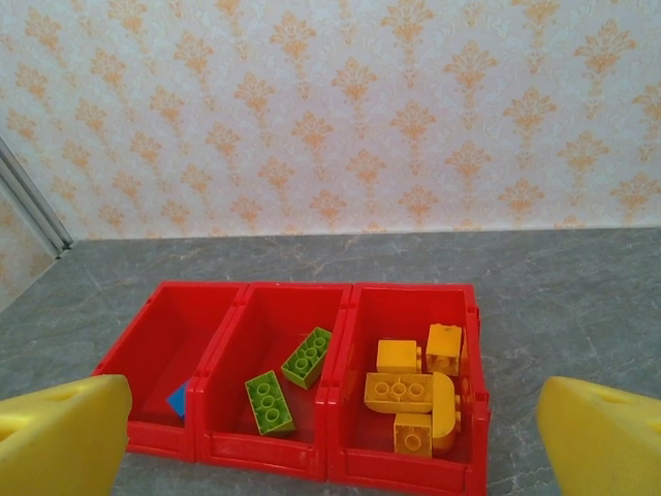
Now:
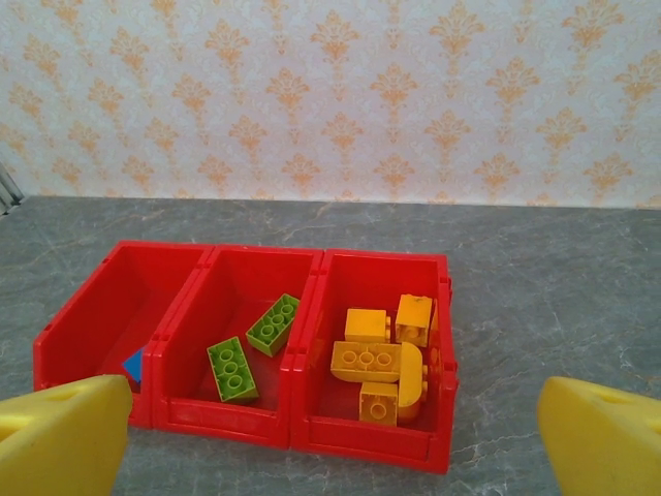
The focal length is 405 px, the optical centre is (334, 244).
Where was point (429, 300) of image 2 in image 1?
[458, 329]
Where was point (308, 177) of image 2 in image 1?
[335, 211]
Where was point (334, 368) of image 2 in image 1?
[367, 400]
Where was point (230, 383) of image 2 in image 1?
[268, 417]
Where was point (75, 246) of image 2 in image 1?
[120, 286]
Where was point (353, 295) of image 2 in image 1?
[383, 326]
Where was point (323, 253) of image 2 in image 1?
[352, 287]
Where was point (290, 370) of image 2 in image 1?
[325, 403]
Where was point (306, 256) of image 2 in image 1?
[336, 290]
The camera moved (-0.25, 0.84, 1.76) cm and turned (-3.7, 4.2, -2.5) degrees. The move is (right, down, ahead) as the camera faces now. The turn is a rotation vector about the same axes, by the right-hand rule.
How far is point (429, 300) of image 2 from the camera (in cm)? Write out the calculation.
Same point in image 1: (458, 329)
Lens distortion: small
With the camera's turn undone = (458, 329) rotated by (3.7, -4.2, 2.5) degrees = (422, 305)
Shift in x = 422 - 429 = -7 px, too small to triangulate
Depth by eye ≈ 40.6 cm
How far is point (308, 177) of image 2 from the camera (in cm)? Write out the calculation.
Same point in image 1: (335, 211)
Lens distortion: small
With the camera's turn undone = (335, 211) rotated by (3.7, -4.2, 2.5) degrees = (307, 184)
Shift in y = 184 - 177 = 7 px, too small to triangulate
Depth by eye ≈ 62.6 cm
